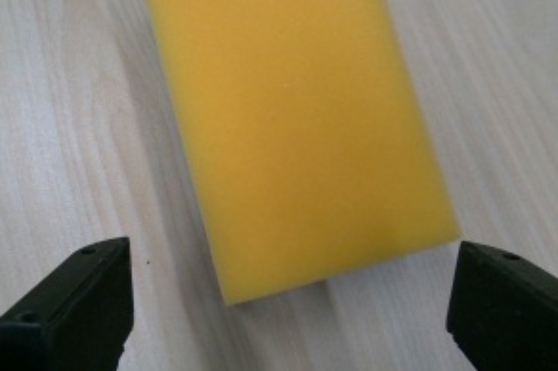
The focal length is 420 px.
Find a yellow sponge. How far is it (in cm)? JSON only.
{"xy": [320, 184], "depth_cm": 11.6}
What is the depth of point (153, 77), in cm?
15.1
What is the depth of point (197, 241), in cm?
14.7
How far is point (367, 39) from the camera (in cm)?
12.1
